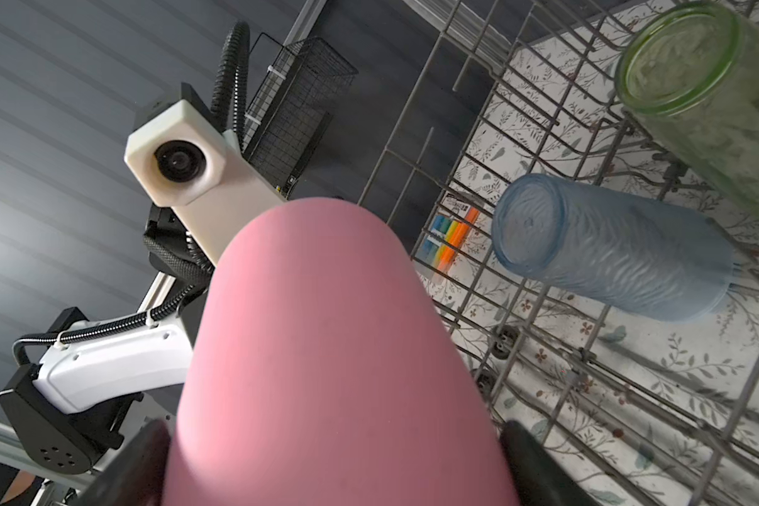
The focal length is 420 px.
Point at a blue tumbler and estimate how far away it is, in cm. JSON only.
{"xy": [611, 247], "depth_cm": 26.9}
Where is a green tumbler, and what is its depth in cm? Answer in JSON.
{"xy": [734, 108], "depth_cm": 21.8}
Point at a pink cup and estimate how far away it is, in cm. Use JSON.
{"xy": [328, 388], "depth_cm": 8.2}
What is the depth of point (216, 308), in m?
0.11
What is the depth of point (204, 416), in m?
0.09
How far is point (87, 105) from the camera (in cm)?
71.3
